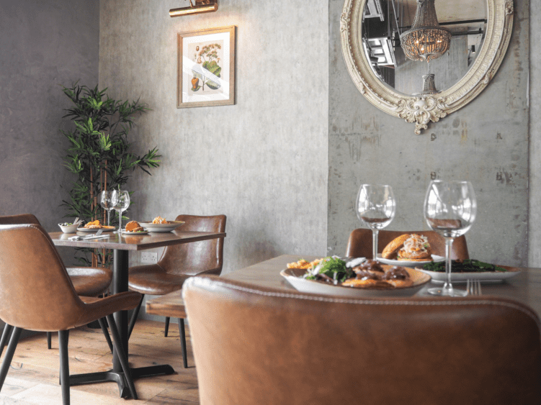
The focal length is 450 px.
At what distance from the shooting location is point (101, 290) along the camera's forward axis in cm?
254

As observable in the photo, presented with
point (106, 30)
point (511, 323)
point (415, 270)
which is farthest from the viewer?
point (106, 30)

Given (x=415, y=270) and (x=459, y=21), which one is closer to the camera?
(x=415, y=270)

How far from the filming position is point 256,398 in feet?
1.85

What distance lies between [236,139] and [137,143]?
0.89 m

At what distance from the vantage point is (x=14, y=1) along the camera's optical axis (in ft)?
10.0

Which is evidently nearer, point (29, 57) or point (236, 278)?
point (236, 278)

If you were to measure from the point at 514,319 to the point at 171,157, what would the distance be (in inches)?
131

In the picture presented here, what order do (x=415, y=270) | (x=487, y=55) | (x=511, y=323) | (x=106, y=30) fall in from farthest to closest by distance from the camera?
(x=106, y=30) > (x=487, y=55) > (x=415, y=270) > (x=511, y=323)

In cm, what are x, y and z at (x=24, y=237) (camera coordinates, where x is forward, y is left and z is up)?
(167, 92, -13)

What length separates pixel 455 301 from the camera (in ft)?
1.50

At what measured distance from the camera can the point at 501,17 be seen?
2667mm

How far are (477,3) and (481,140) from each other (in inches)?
32.8

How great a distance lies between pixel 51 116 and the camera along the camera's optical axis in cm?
341

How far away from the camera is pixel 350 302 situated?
0.48 meters

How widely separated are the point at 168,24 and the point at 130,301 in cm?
246

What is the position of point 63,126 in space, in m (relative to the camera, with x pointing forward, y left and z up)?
(3.53, 1.64, 0.61)

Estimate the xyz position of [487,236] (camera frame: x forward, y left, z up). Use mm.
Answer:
(2745, -1335, -209)

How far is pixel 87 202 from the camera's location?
11.3ft

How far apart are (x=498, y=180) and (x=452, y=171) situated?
0.27 m

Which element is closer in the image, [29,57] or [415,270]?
[415,270]

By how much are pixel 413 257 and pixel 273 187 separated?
6.53ft

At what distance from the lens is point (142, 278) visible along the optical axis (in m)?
2.73
